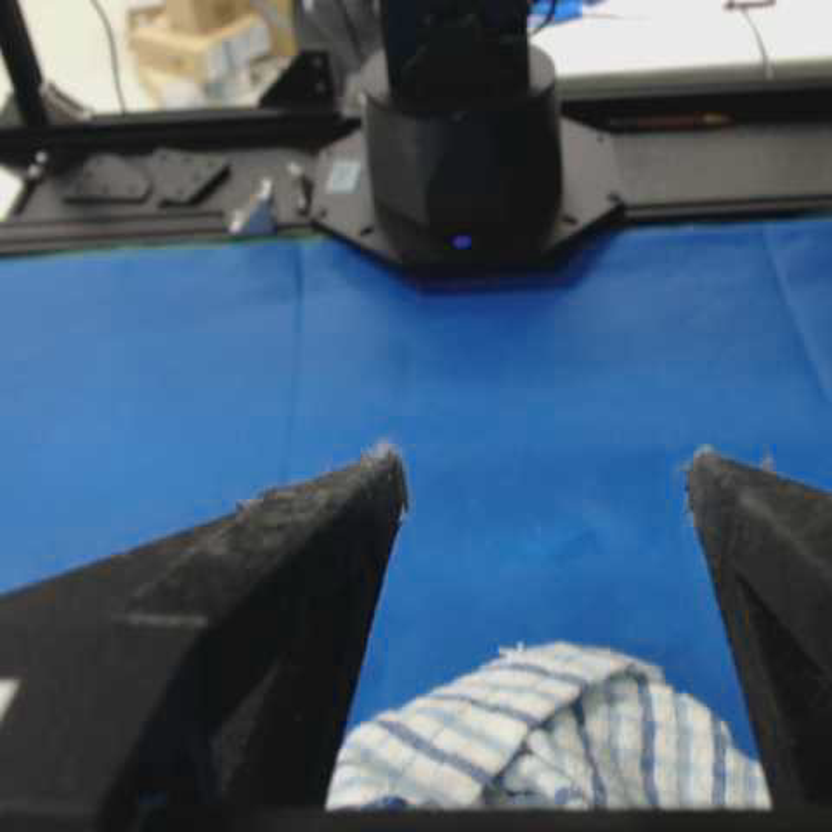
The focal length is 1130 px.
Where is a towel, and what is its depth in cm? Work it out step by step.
Location: (557, 727)
Edge pixels: (361, 726), (725, 726)
Size in the image = 725 − 361 = 364 px
True size ≈ 13.4 cm
Distance from the camera = focal length × true size ÷ size in the image = 1130 × 13.4 ÷ 364 = 41.6 cm
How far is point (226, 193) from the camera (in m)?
0.768
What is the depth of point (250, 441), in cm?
58.1
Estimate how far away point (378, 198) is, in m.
0.714
